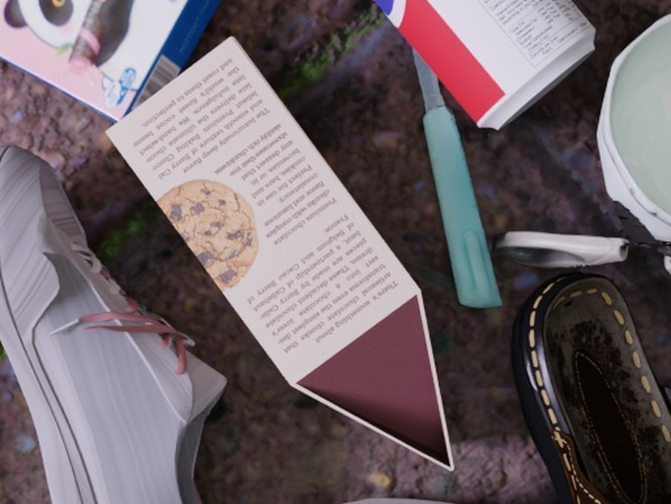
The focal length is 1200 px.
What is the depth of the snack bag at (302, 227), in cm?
56.1
